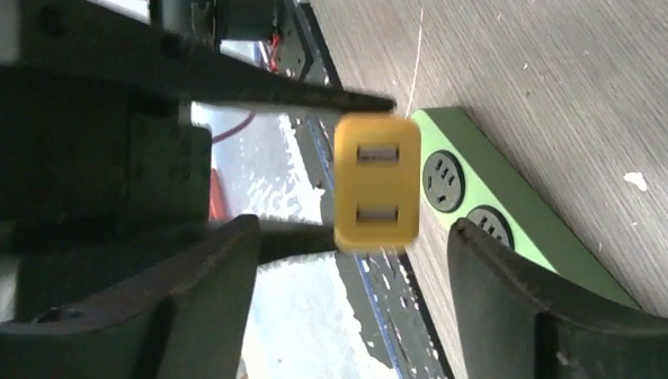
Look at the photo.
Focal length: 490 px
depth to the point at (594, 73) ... 21.6 cm
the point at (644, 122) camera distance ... 19.8 cm
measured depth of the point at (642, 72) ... 19.6 cm
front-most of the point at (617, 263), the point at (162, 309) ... The point at (162, 309)
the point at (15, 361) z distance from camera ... 4.9 cm
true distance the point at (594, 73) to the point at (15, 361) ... 23.6 cm
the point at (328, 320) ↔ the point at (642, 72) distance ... 39.9 cm
